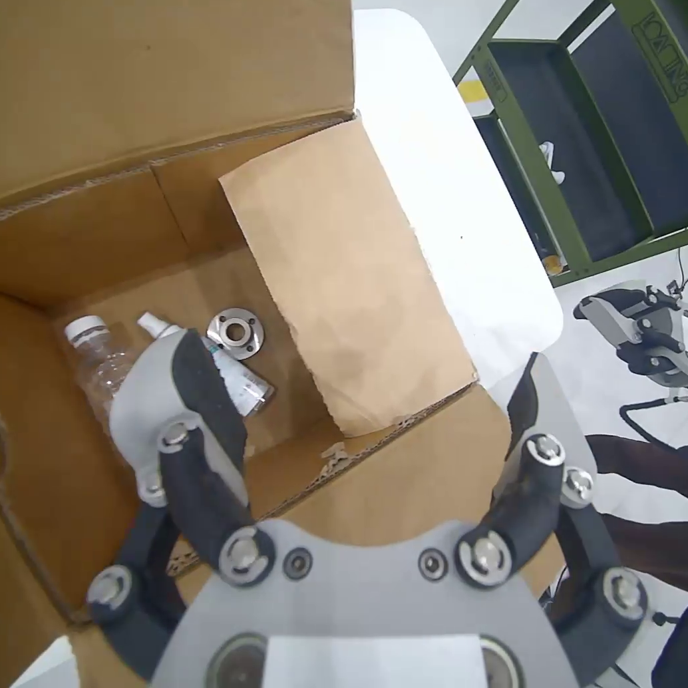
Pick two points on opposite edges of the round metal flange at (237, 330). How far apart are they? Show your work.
Physical span: about 5.9 cm
Opposite edges: (217, 314), (260, 348)
Span in the image = sqrt((260 - 217)^2 + (348 - 314)^2) = 55 px
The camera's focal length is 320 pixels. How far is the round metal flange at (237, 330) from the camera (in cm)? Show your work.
Depth = focal length * physical span / span in the image = 320 * 5.9 / 55 = 34.3 cm
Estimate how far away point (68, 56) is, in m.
0.144
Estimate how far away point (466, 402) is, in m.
0.242
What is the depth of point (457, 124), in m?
0.494
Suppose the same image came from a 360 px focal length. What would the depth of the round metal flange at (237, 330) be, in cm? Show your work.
Depth = focal length * physical span / span in the image = 360 * 5.9 / 55 = 38.6 cm
